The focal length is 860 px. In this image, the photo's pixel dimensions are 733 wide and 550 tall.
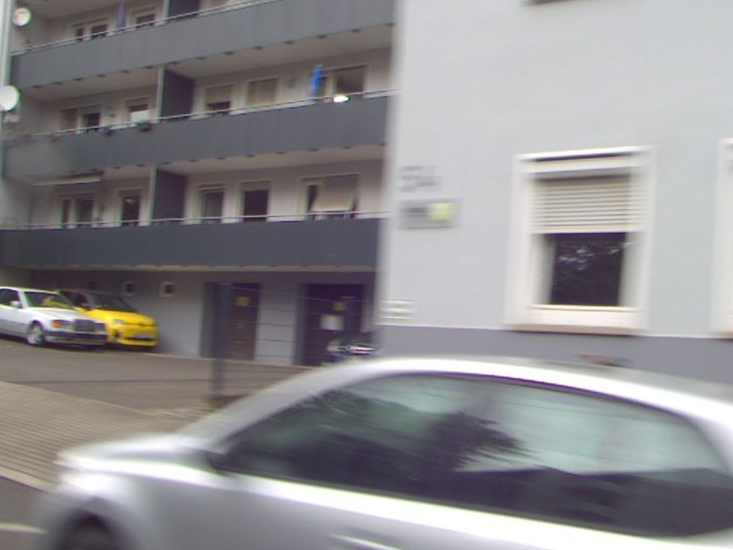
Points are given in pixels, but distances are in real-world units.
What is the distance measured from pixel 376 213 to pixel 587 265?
9.57 metres

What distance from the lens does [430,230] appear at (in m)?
8.14

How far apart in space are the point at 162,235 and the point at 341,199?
534 centimetres

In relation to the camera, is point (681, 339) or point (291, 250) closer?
point (681, 339)

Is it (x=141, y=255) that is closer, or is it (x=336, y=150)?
(x=336, y=150)

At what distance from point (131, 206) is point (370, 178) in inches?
501

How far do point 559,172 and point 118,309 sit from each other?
21.0m

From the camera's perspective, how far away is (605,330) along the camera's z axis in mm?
7043

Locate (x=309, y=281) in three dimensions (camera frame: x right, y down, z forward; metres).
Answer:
(-1.45, 0.18, 22.79)

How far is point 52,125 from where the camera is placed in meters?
30.1

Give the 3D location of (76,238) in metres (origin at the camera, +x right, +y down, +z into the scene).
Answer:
(-8.52, -1.01, 26.47)

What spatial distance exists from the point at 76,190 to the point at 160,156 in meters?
5.78

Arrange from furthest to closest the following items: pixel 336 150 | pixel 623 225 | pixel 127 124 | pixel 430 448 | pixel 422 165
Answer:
pixel 127 124, pixel 336 150, pixel 422 165, pixel 623 225, pixel 430 448

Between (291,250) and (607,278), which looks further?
(291,250)

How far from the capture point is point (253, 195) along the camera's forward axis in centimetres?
2766

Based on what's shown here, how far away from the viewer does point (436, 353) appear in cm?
792

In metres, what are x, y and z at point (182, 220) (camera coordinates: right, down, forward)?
(-4.89, -1.38, 23.72)

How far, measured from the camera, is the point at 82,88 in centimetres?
2819

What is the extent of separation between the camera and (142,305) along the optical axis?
2658 centimetres

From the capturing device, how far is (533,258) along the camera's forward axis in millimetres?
7645

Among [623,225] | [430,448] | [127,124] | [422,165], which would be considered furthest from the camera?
[127,124]

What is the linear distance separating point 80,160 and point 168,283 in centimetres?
443

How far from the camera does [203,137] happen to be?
77.7 ft
